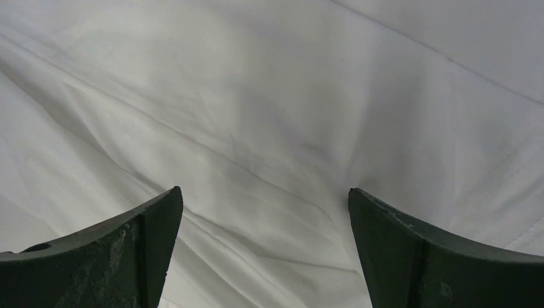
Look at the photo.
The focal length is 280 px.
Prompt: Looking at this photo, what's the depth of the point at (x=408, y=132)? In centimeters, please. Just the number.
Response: 14.8

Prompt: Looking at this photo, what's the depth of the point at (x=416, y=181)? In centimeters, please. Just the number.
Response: 15.3

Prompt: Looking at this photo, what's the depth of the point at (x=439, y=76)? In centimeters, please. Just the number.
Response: 13.8

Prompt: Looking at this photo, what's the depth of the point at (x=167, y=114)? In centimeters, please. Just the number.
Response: 18.0

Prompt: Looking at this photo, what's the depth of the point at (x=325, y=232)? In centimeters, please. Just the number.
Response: 17.4

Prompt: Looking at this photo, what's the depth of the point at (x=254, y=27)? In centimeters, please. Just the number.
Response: 15.3

